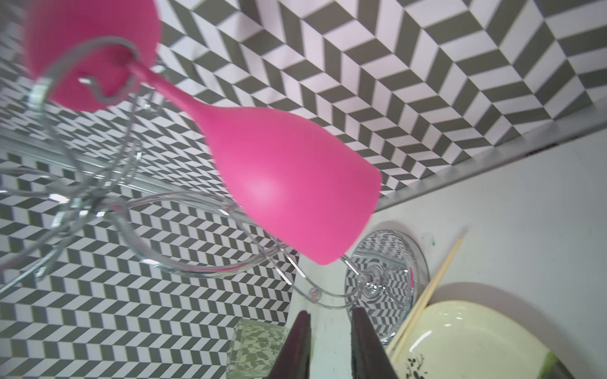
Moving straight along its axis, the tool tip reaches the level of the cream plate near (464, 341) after 2.3 in.
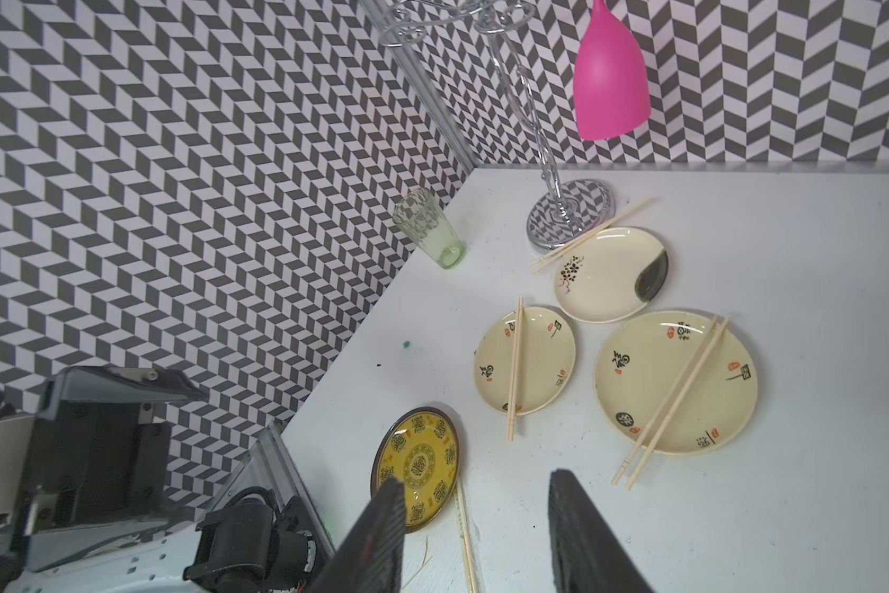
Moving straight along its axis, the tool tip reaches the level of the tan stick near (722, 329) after 10.1 in.
